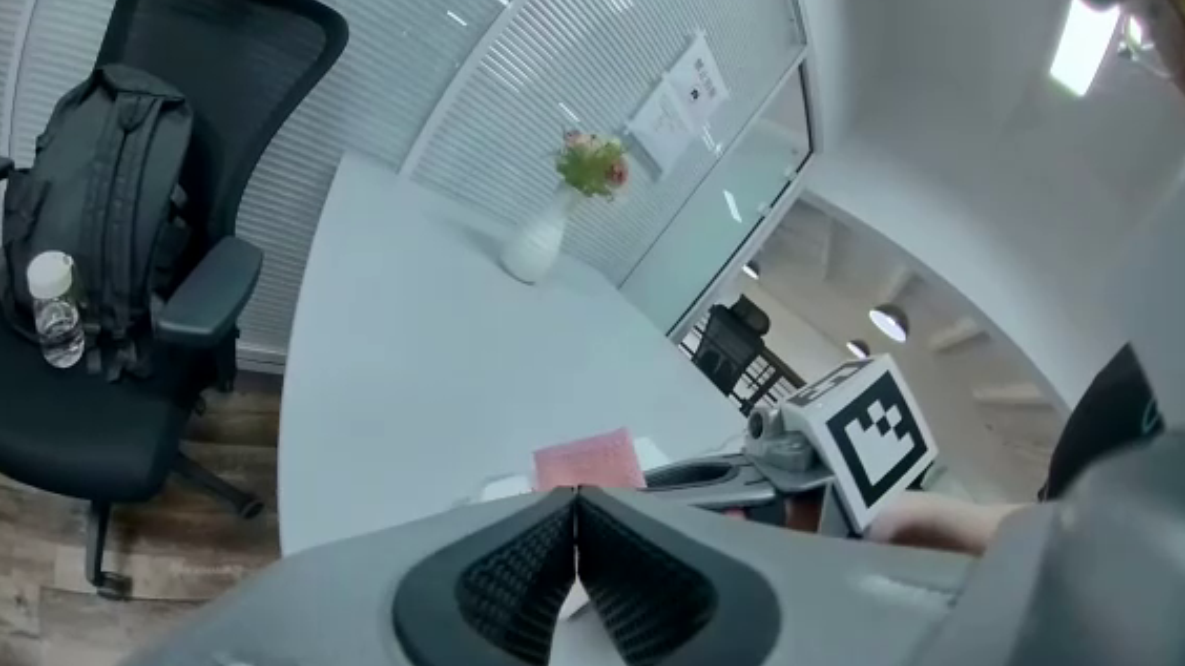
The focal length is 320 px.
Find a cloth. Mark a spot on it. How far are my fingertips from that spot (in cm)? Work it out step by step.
Where the fingertips would meet: pixel (603, 475), depth: about 11.0 cm
Cloth: pixel (589, 459), depth: about 18.7 cm
Forward = object depth - fingertip depth = 18.7 - 11.0 = 7.7 cm
Right of the fingertips: about -0.3 cm
Down from the fingertips: about 2.6 cm
Total distance = sqrt(forward^2 + right^2 + down^2) = sqrt(7.7^2 + (-0.3)^2 + 2.6^2) = 8.1 cm
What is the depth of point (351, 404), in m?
0.19
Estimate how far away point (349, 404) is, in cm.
18.4
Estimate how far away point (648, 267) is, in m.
1.71
